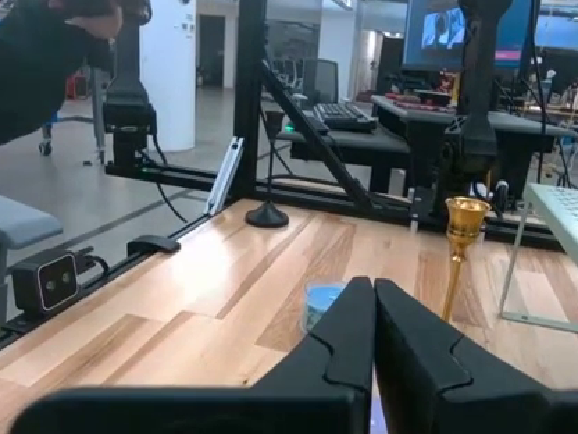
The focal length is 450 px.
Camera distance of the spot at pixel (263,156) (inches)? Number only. 36.1
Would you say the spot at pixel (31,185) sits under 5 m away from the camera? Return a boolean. true
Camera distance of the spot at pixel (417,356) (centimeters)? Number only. 6.4
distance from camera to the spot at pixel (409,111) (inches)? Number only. 43.4
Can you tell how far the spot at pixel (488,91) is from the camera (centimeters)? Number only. 65.8
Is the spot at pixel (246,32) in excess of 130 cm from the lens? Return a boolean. false
